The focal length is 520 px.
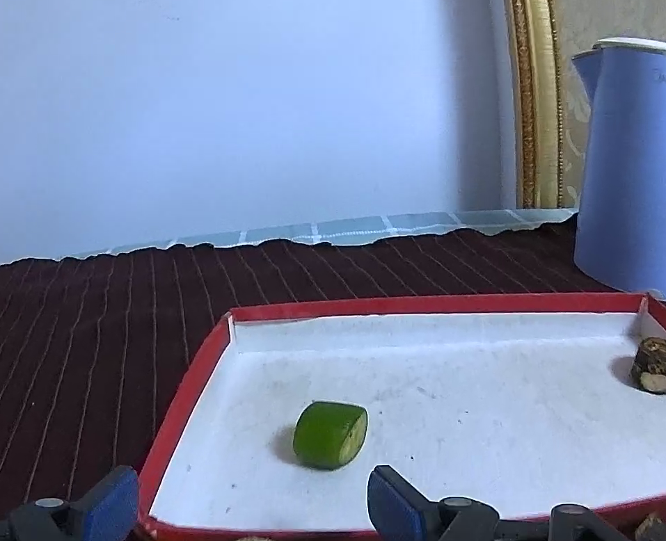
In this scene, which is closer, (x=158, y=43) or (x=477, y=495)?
(x=477, y=495)

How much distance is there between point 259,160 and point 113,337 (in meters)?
0.554

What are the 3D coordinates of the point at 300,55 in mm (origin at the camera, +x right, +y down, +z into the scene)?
(-43, -365, 831)

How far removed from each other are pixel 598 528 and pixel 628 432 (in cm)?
21.8

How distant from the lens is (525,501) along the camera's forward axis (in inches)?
8.64

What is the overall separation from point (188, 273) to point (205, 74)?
47.1 cm

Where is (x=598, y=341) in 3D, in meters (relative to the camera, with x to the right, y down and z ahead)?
(0.200, 0.045, 0.351)

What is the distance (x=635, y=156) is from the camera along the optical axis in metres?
0.410

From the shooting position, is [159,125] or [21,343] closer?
[21,343]

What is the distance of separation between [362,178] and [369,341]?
586 millimetres

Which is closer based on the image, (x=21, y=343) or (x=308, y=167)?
(x=21, y=343)

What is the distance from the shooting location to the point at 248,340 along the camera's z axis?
0.352m

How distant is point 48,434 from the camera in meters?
0.281

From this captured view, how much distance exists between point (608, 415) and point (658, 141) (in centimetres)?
26.9

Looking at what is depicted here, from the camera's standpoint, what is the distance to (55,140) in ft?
2.888

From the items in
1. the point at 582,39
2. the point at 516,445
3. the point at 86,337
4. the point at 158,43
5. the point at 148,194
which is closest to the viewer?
the point at 516,445

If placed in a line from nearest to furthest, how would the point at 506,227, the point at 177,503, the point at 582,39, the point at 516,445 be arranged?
the point at 177,503, the point at 516,445, the point at 506,227, the point at 582,39

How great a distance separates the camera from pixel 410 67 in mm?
831

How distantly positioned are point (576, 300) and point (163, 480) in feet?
0.982

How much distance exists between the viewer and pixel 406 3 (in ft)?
2.598

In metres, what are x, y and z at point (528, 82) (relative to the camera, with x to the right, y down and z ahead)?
(0.302, -0.292, 0.721)

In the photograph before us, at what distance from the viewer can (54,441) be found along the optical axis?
27.7cm

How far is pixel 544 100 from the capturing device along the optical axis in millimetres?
729
